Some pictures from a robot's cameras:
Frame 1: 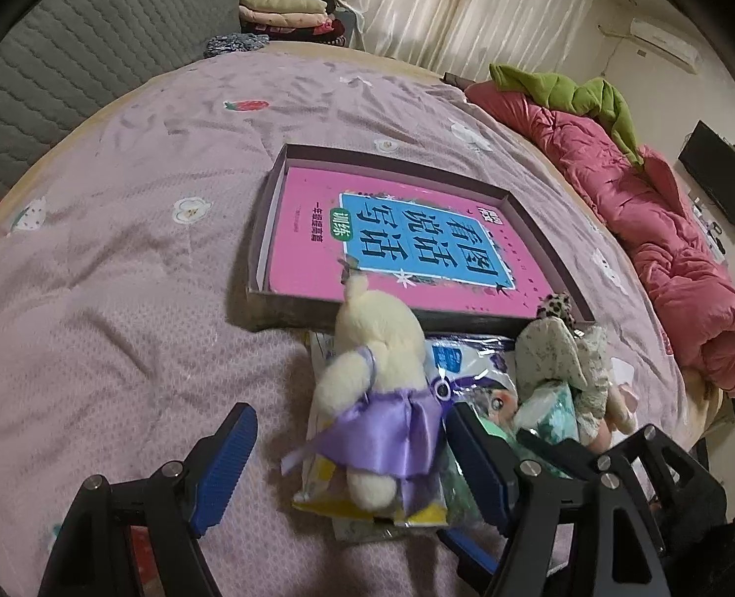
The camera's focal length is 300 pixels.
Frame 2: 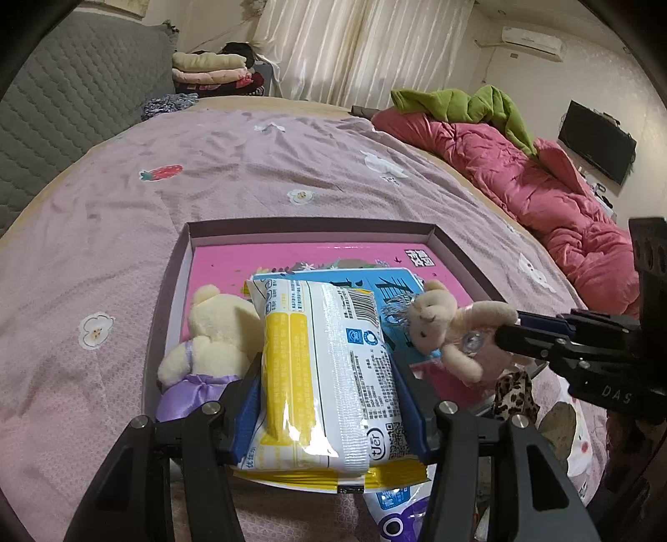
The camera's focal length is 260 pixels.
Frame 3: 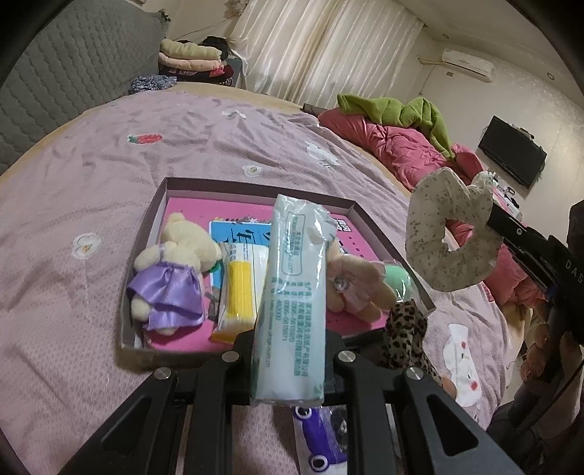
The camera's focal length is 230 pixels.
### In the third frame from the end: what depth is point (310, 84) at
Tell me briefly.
The z-distance from the camera to point (310, 84) is 0.507 m.

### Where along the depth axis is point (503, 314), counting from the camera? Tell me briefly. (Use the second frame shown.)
In camera coordinates, point (503, 314) has a depth of 0.140 m.

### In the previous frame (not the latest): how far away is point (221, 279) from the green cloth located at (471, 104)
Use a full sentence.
Measured point to point, the green cloth located at (471, 104) and point (221, 279) are 1.123 m apart.

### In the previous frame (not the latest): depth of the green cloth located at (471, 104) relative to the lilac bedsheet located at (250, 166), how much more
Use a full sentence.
With the lilac bedsheet located at (250, 166) set to zero depth, the green cloth located at (471, 104) sits at 0.363 m.

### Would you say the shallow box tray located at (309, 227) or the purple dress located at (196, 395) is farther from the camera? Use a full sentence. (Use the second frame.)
Of the shallow box tray located at (309, 227) and the purple dress located at (196, 395), the one farther from the camera is the shallow box tray.

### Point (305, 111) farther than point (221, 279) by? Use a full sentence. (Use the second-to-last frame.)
Relative to the camera, point (305, 111) is deeper than point (221, 279) by 0.712 m.

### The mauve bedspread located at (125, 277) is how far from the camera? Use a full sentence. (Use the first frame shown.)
The scene depth at the mauve bedspread located at (125, 277) is 0.174 m.

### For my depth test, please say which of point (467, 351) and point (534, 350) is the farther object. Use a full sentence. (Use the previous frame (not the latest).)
In terms of distance to the camera, between point (467, 351) and point (534, 350) the larger belongs to point (467, 351).

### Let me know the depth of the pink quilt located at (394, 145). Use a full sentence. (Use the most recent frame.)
The distance from the camera to the pink quilt located at (394, 145) comes out to 0.823 m.

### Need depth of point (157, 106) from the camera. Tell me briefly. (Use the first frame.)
The picture puts point (157, 106) at a depth of 0.346 m.

